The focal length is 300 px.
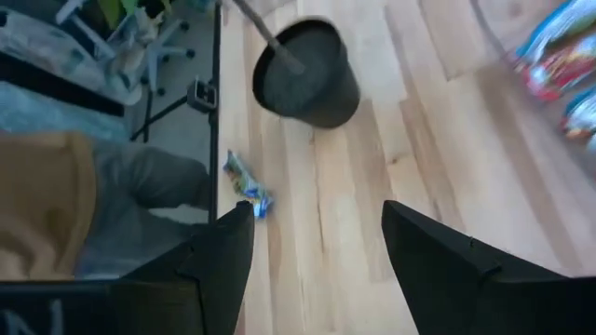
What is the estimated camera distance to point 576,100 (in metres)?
0.248

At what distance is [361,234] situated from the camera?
0.342 m

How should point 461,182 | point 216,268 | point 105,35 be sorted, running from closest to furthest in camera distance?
point 216,268 < point 461,182 < point 105,35

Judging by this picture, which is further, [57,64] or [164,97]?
[164,97]

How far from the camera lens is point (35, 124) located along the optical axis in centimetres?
198.1

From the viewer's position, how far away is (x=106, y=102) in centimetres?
247.3

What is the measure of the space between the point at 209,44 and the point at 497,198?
7.835ft

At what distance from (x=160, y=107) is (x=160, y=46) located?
1.621 ft

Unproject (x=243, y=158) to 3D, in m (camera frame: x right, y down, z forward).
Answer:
(-0.084, -0.010, 0.483)

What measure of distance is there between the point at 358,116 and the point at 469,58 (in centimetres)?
13.7

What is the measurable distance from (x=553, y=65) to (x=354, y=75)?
0.632ft

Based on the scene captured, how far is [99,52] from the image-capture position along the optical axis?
2033mm

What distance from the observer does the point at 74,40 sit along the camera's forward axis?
1.941 m

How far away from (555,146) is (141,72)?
9.190 feet

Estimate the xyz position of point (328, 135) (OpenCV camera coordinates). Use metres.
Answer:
(0.043, -0.040, 0.407)

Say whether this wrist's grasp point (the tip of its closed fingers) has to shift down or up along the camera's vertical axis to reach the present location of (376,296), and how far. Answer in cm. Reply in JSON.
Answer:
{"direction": "down", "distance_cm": 11.8}

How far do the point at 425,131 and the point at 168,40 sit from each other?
273.7 centimetres

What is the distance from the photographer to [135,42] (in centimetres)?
230.5

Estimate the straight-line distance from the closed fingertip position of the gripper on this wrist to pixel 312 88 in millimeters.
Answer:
245

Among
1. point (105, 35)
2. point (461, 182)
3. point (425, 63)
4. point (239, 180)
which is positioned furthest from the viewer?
point (105, 35)

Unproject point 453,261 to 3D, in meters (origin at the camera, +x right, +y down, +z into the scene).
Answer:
(0.035, 0.021, 0.067)

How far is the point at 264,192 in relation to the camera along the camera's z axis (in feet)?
1.411

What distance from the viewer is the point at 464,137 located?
31.2 cm

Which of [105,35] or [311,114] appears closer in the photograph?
[311,114]

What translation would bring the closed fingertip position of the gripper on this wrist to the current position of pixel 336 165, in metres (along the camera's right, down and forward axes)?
(0.041, -0.018, 0.277)

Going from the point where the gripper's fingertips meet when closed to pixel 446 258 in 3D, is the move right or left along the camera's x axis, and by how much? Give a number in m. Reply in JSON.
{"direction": "right", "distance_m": 0.024}

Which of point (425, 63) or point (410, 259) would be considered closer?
point (410, 259)
